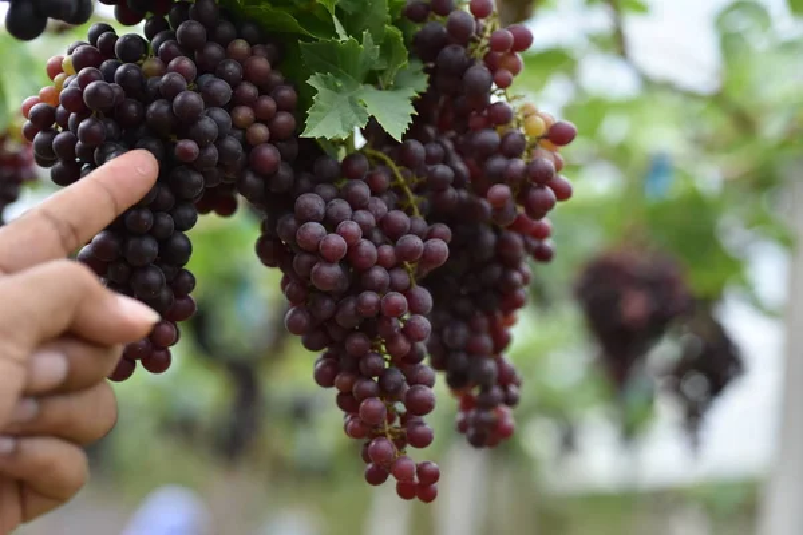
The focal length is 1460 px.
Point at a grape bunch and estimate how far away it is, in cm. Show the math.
Pixel: (362, 301)
Endpoints: (313, 146), (412, 496)
Size in pixels = sqrt((412 - 313)**2 + (496 - 146)**2) = 364 px
True size ~ 17.0 cm
Distance = focal length * true size / size in pixels = 1460 * 17.0 / 364 = 68.2 cm
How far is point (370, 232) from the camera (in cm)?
68.1
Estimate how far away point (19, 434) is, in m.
0.591
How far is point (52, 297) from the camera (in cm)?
56.6
